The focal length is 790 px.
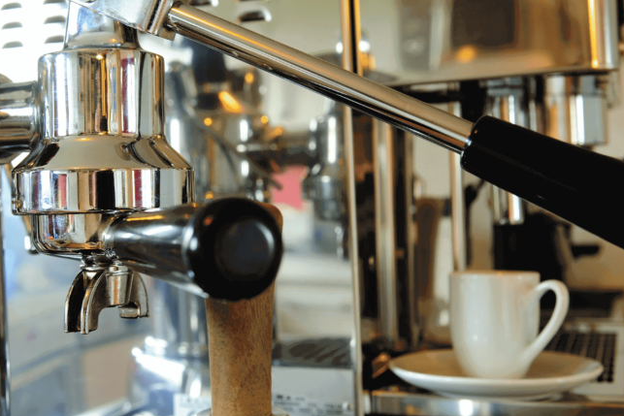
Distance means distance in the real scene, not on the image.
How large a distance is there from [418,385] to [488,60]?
0.65 feet

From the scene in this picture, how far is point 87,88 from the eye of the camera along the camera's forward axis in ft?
0.94

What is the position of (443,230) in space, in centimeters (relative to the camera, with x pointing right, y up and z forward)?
(10, -2, 62)

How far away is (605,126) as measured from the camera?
1.73 ft

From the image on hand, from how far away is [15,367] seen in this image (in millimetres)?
565

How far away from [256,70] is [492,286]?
7.9 inches

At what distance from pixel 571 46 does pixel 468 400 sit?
0.21 m

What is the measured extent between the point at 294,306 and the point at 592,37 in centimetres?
24

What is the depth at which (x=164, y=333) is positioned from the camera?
21.0 inches

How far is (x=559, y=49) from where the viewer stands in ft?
1.50

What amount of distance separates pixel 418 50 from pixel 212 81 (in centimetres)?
13

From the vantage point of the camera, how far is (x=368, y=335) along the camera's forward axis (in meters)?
0.52

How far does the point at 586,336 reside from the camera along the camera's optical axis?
2.23ft

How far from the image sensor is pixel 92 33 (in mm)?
298

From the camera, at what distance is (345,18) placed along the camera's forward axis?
0.48 m

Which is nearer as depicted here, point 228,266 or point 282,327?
point 228,266

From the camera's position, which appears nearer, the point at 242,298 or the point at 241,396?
the point at 242,298

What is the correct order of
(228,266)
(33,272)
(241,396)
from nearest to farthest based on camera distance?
(228,266)
(241,396)
(33,272)

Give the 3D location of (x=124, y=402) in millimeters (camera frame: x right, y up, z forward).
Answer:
(-128, -134, 541)

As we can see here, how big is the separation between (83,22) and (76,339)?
0.31 m

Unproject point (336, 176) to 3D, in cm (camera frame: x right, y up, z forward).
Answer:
(1, 2, 48)

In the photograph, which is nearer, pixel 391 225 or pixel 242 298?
pixel 242 298

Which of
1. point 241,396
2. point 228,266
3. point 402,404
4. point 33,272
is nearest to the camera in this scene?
point 228,266
